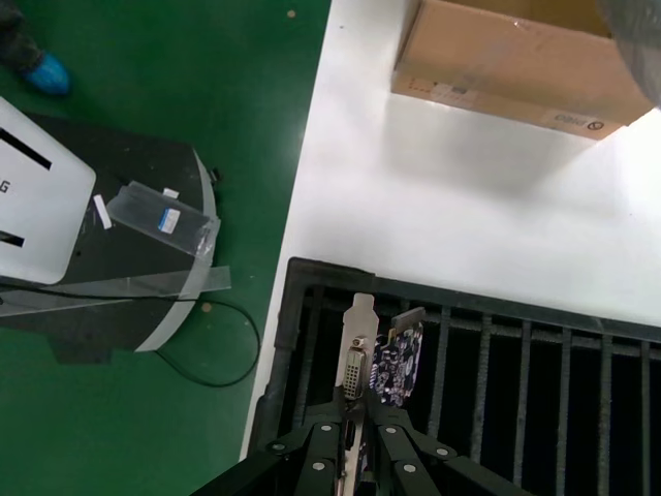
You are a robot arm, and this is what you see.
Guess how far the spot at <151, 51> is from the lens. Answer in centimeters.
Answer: approx. 132.5cm
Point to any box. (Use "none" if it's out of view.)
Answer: <516, 62>
